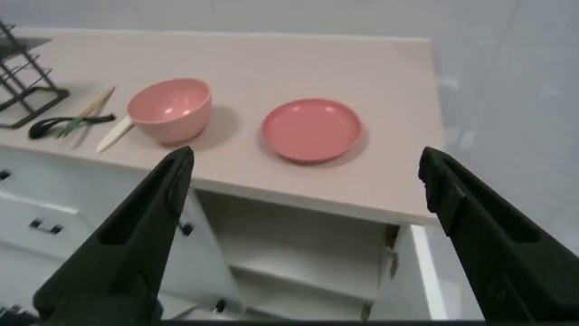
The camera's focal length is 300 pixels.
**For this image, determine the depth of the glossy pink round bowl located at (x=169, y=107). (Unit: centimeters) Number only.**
56.1

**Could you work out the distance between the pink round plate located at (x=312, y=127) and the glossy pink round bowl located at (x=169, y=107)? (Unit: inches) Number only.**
10.8

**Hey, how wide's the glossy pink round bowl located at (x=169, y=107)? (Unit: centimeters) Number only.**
14.2

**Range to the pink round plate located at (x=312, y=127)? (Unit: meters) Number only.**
0.523

